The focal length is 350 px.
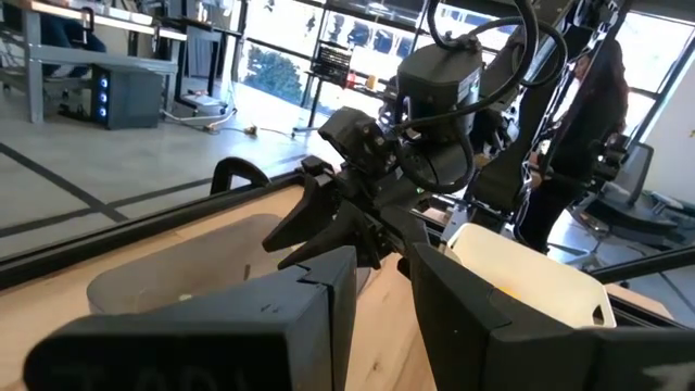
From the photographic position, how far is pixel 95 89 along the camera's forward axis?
256.8 cm

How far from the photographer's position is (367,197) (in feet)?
0.962

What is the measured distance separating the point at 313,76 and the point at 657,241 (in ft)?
11.162

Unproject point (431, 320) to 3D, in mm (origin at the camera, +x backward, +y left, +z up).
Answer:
(-85, -20, -30)

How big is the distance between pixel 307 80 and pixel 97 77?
202.1 centimetres

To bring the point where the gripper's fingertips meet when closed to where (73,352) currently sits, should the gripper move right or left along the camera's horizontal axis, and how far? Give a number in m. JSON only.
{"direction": "left", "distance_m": 0.038}

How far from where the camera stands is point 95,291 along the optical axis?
0.726ft

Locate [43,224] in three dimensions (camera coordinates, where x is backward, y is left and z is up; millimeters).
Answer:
(-1538, 1361, -115)

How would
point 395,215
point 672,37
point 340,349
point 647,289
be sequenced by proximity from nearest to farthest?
point 340,349
point 395,215
point 647,289
point 672,37

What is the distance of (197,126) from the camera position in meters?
3.389

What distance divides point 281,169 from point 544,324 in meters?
2.986

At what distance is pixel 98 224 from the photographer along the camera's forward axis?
5.391 ft

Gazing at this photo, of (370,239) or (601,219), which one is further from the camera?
(601,219)

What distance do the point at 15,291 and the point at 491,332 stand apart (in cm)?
39.1

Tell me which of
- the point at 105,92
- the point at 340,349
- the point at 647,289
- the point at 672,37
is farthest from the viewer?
the point at 672,37

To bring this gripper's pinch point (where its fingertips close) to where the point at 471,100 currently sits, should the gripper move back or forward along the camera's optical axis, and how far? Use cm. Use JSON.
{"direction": "forward", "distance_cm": 16.6}

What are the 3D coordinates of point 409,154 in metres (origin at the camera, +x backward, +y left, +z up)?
(-0.289, -0.048, 0.036)

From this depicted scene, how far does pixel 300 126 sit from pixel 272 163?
1071 millimetres

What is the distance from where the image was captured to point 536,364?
4.5 centimetres

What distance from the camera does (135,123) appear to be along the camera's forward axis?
2.835 m

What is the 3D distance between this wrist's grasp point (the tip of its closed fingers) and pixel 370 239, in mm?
164

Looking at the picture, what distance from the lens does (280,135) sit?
3907 millimetres

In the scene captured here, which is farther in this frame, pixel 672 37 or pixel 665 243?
pixel 672 37

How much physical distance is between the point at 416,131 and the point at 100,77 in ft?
9.940

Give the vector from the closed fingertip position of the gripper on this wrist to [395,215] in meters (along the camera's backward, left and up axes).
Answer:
(-0.147, -0.022, 0.007)

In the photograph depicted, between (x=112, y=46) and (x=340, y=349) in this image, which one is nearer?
(x=340, y=349)

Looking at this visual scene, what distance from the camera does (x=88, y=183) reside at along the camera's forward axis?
6.382 feet
